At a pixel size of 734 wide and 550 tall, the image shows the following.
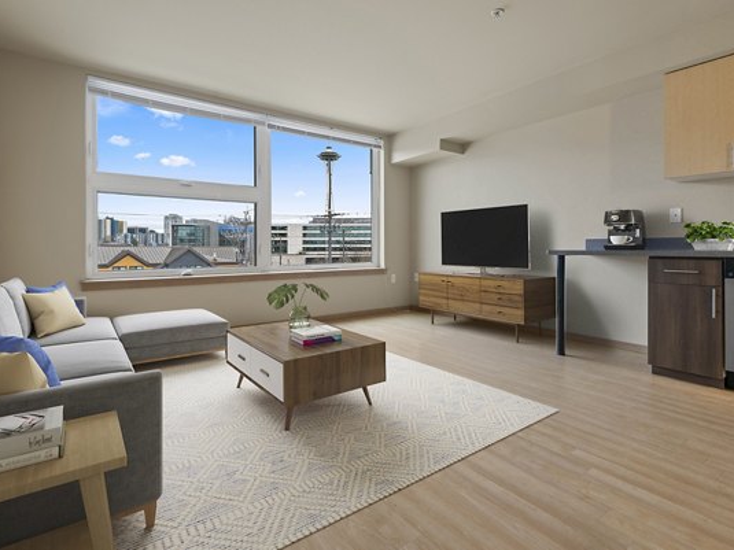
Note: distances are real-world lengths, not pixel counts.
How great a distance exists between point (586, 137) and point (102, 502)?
14.8ft

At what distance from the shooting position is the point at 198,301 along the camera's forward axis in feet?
14.0

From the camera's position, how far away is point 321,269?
5378 millimetres

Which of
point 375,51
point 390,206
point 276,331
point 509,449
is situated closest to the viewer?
point 509,449

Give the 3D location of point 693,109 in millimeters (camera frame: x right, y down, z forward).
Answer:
(2392, -1217, 3015)

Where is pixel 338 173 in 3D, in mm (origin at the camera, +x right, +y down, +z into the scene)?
(-405, -1407, 5590)

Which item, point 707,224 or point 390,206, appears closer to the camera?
point 707,224

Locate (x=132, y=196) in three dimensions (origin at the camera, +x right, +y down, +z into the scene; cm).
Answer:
(-239, -79, 405)

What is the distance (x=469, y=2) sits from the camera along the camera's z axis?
2.69 meters

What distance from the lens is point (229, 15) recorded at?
2823 millimetres

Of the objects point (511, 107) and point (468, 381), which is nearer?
point (468, 381)

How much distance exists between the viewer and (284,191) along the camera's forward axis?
199 inches

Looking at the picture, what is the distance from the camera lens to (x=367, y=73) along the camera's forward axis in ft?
12.4

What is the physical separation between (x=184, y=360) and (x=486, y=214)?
3.48 m

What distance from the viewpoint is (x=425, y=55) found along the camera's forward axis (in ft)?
11.2

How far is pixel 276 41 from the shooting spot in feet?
10.4

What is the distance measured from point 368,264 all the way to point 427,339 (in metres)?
1.98

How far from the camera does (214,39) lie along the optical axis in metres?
3.13

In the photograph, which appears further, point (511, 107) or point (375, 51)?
point (511, 107)

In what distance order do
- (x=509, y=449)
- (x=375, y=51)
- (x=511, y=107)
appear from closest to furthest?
(x=509, y=449), (x=375, y=51), (x=511, y=107)

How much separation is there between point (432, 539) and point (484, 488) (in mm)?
378

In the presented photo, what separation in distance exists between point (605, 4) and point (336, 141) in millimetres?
3341

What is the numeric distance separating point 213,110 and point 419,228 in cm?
312
